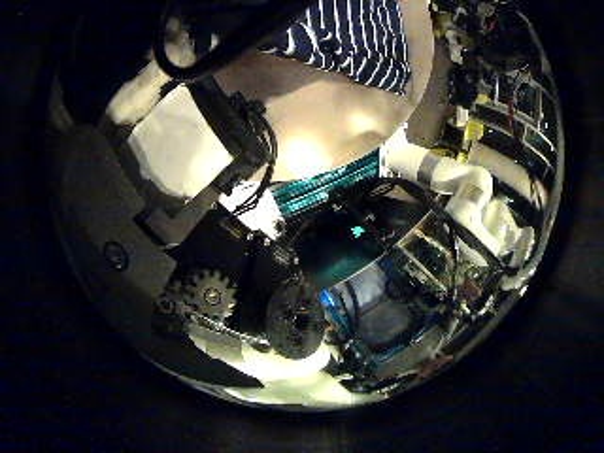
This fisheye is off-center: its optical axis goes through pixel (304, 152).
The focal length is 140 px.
Input: Which would the camera see as farther away: the surface at (318, 218) or the surface at (314, 153)? Format: JSON
Output: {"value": "surface at (318, 218)"}
Input: Which would the camera see as farther away: the surface at (319, 99) or the surface at (399, 140)? Format: JSON
Output: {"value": "surface at (399, 140)"}
Input: Which would the camera see as farther away: the surface at (329, 276) or the surface at (270, 59)? Format: JSON
Output: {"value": "surface at (329, 276)"}
Input: Distance, the surface at (319, 99) to the surface at (399, 140)? (Unit: cm) Format: JSON
Output: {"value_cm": 33.3}
